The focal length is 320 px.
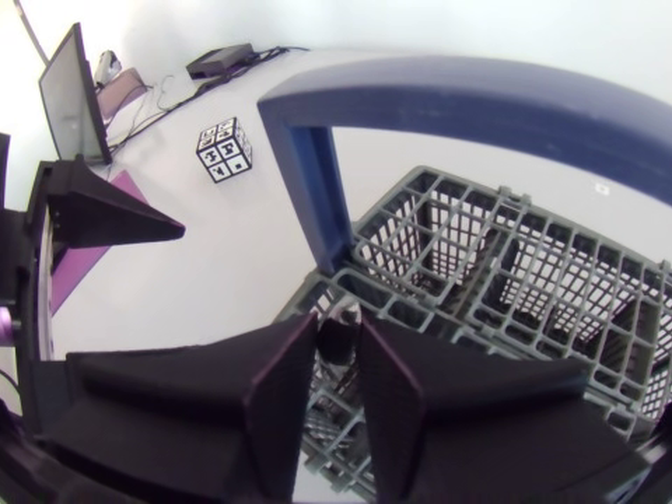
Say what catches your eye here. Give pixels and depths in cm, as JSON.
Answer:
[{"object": "marker cube", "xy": [224, 151], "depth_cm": 39.5}, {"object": "metal utensil", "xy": [340, 333], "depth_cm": 10.1}]

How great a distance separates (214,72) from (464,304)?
3.055ft

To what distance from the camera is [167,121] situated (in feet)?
2.231

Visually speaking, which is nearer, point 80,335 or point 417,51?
point 80,335

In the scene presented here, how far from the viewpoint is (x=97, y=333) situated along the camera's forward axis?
12.63 inches

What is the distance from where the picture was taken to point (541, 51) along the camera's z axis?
38.3 centimetres

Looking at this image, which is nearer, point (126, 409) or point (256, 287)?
point (126, 409)

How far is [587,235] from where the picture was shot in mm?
117

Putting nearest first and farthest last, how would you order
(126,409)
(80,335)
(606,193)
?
(126,409) → (606,193) → (80,335)

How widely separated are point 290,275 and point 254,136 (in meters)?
0.291

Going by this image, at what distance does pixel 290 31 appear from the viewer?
2.300ft

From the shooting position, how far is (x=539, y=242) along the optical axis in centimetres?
12.6

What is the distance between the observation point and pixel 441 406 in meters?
0.038

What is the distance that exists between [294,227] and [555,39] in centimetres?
52.4

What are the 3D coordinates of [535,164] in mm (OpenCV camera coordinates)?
(228, -97, 302)

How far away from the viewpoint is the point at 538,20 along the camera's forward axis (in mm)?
341

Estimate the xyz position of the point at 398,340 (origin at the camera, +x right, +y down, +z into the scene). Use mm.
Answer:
(14, 21, 71)

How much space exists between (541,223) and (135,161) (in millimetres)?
741
